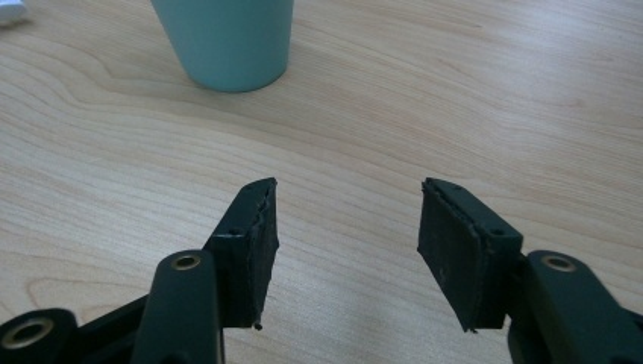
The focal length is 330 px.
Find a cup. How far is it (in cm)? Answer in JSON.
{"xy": [228, 34], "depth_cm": 16.7}
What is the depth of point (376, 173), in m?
0.18
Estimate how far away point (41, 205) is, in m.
0.15
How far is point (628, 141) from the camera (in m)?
0.20
